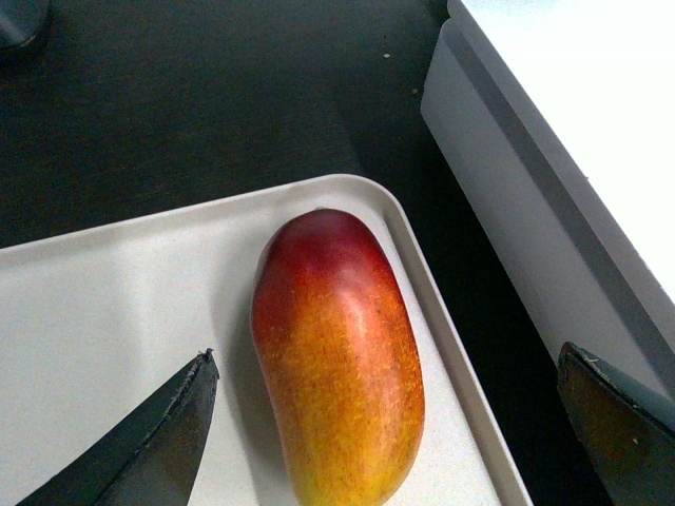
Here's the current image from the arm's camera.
Q: To get the matt beige plastic tray seen at <96, 316> centred in the shot as soon as possible, should the camera turn left or right?
A) right B) left
A: B
Q: If you push the matt beige plastic tray seen at <96, 316> toward the centre of the photo, on which side of it are you, right or left?
A) left B) right
A: A
